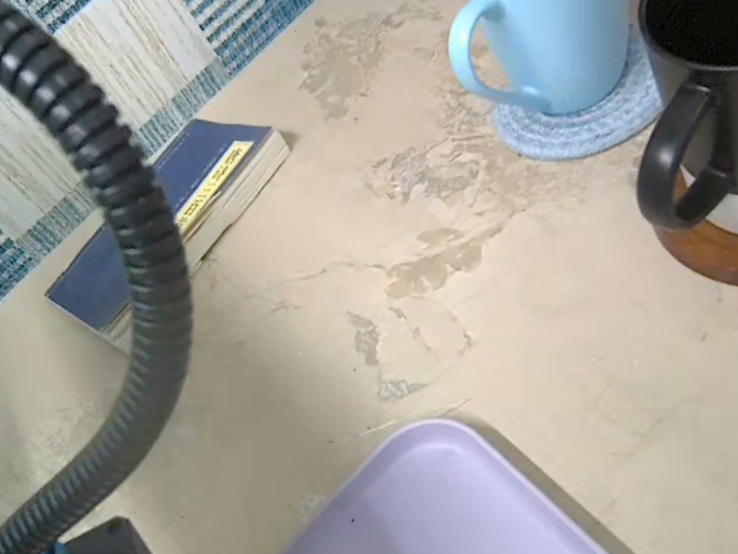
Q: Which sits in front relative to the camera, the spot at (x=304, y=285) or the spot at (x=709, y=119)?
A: the spot at (x=709, y=119)
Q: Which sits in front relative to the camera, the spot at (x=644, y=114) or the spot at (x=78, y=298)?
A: the spot at (x=644, y=114)
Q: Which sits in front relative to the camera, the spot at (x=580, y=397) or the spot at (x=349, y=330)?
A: the spot at (x=580, y=397)
